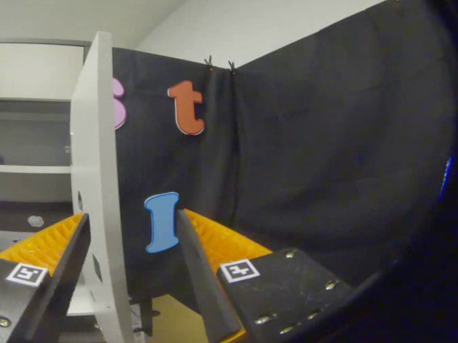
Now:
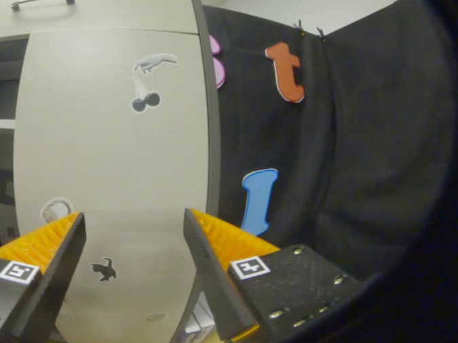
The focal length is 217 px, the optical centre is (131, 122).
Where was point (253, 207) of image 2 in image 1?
[158, 225]
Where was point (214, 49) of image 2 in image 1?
[118, 92]
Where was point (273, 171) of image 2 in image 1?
[174, 194]
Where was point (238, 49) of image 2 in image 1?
[141, 91]
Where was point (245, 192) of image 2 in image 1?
[149, 213]
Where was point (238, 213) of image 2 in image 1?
[144, 230]
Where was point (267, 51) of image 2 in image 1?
[169, 91]
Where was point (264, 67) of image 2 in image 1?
[164, 105]
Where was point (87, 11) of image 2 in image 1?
[2, 74]
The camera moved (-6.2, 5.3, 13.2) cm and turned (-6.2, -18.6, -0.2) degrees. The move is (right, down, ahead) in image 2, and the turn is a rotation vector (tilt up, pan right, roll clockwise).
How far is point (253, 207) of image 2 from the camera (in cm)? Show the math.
Match in image 1: (158, 225)
Lens distortion: too large to triangulate
Depth by eye ~ 61.3 cm
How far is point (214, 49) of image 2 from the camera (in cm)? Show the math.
Match in image 1: (118, 92)
Lens distortion: too large to triangulate
Depth by eye ~ 66.0 cm
